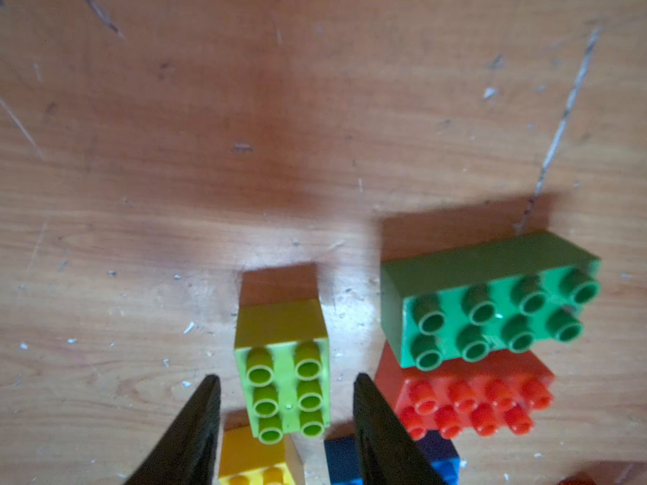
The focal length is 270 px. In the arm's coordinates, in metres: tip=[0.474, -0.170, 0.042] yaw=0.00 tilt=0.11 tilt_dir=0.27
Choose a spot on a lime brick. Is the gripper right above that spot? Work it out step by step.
Lime brick: pixel (282, 369)
Spot straight below the gripper: (286, 386)
Error right in the picture ~ -0.001 m
Error up in the picture ~ 0.008 m
Picture right, in the arm's axes = (cos(yaw), sin(yaw)) = (cos(0.00), sin(0.00)) = (1.000, 0.000)
Picture up, in the arm's axes = (-sin(yaw), cos(yaw)) = (0.000, 1.000)
Move = error right * picture right + error up * picture up = -0.001 * (1.000, 0.000) + 0.008 * (0.000, 1.000) = (-0.001, 0.008) m
Target = tip + move = (0.474, -0.170) + (-0.001, 0.008) = (0.473, -0.162) m
Length of the move = sqrt((-0.001)**2 + 0.008**2) = 0.008 m
Lined up (within 0.02 m)? 0.008 < 0.02, so yes
